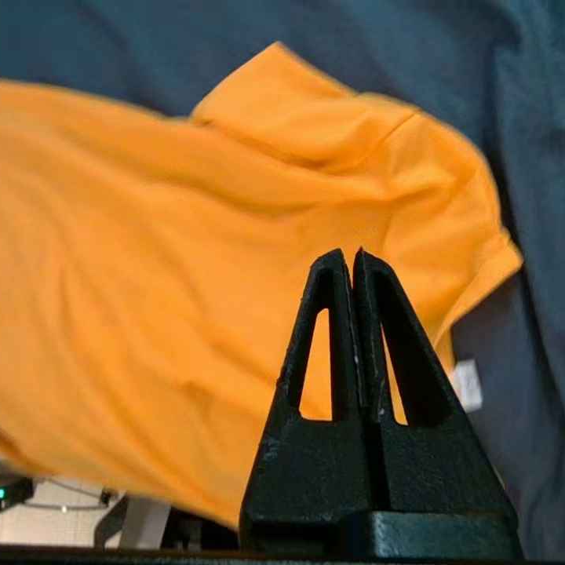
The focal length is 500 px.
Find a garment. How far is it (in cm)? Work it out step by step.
Pixel: (115, 258)
Edge pixels: (171, 117), (205, 512)
Span in the image = sqrt((205 - 171)**2 + (512 - 117)**2) = 396 px
Actual span ~ 28.9 cm
Depth = focal length * actual span / span in the image = 500 * 28.9 / 396 = 36.5 cm
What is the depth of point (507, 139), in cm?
29.9
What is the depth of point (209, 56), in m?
0.373
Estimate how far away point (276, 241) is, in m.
0.340
